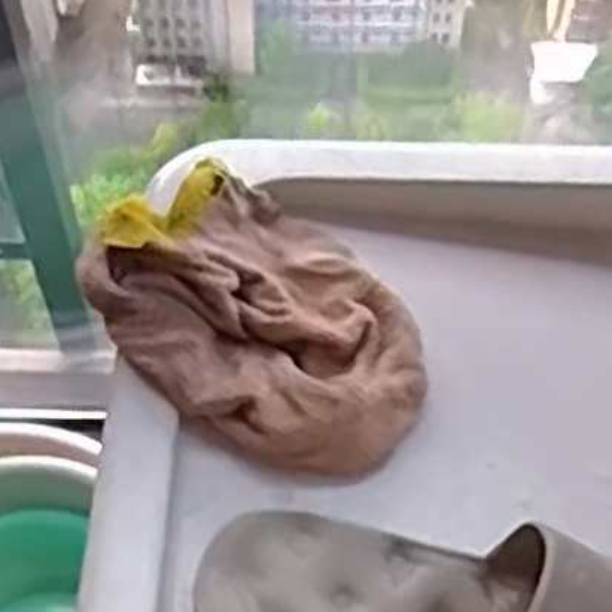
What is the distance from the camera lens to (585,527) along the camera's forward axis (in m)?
0.619

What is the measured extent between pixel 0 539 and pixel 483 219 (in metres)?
0.596

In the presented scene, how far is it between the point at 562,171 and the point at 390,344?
0.533ft

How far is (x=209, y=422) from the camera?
0.608 meters

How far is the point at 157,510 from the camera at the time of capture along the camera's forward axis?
0.578m

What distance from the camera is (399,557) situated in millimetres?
561

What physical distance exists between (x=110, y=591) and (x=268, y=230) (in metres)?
0.240

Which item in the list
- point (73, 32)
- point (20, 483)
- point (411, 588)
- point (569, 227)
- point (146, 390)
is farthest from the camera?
point (20, 483)

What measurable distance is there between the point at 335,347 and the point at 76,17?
39.6 centimetres

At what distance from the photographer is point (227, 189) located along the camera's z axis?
2.223 ft

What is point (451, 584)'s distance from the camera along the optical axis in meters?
0.550

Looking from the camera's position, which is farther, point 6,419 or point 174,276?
point 6,419

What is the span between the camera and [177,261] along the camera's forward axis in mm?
626

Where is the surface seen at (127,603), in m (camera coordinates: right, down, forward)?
(-0.085, 0.141, 0.543)

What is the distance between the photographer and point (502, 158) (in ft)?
2.321

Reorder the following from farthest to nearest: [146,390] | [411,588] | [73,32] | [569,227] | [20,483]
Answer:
[20,483] > [73,32] > [569,227] > [146,390] > [411,588]

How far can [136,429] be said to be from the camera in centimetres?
59.9

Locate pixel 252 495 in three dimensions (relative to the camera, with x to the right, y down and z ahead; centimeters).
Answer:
(-2.8, 9.8, 59.6)

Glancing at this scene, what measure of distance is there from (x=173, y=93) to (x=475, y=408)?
43.9 cm

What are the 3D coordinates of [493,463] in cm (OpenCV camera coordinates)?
(10.1, 8.5, 62.8)

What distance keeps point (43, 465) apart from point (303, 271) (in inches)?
19.81

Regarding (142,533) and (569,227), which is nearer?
(142,533)

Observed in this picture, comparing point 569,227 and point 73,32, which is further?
point 73,32
